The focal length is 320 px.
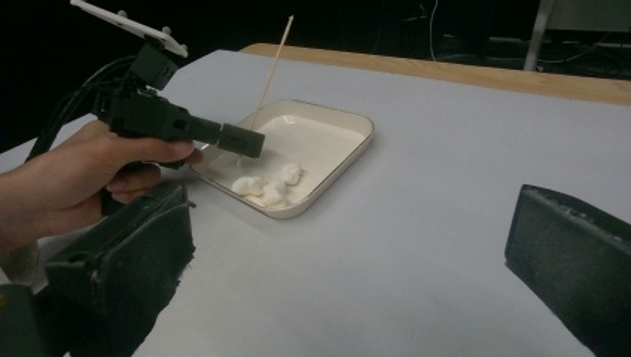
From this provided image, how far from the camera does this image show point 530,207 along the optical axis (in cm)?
7.8

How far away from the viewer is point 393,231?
0.788 ft

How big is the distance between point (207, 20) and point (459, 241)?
4.102 ft

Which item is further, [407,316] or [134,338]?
[407,316]

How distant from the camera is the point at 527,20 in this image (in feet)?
4.833

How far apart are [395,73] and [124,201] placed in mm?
357

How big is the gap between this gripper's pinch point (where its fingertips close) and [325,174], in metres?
0.187

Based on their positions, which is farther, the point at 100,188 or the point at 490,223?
the point at 100,188

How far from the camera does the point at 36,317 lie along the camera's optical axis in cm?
5.0

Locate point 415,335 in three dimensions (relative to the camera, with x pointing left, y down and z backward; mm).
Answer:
(-57, 89, -182)

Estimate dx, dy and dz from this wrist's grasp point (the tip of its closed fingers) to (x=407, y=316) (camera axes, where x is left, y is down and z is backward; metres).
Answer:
(-0.046, 0.075, -0.079)

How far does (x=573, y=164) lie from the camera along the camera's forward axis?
0.845 ft

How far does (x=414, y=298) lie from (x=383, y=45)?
61.62 inches

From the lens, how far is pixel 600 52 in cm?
155.9

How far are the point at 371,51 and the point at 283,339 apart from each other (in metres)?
1.577

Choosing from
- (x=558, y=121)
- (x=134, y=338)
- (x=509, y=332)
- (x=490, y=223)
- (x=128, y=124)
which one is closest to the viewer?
(x=134, y=338)

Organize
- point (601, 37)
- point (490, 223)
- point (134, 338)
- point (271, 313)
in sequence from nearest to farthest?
1. point (134, 338)
2. point (271, 313)
3. point (490, 223)
4. point (601, 37)

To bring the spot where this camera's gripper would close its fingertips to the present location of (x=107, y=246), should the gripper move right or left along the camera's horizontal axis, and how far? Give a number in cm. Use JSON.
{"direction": "left", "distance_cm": 4.7}

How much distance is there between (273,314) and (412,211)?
127 mm

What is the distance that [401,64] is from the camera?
0.502m

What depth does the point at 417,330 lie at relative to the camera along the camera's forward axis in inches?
7.24

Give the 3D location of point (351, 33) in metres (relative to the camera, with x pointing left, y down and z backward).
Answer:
(-0.175, -0.686, -1.528)

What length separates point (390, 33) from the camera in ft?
5.129

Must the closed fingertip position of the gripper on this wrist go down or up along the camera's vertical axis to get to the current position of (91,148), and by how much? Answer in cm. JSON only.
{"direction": "up", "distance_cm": 2.9}

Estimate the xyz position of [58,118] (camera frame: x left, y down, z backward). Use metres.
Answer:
(0.218, -0.051, -0.273)

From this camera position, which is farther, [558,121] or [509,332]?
[558,121]

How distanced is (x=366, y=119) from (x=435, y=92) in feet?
0.369
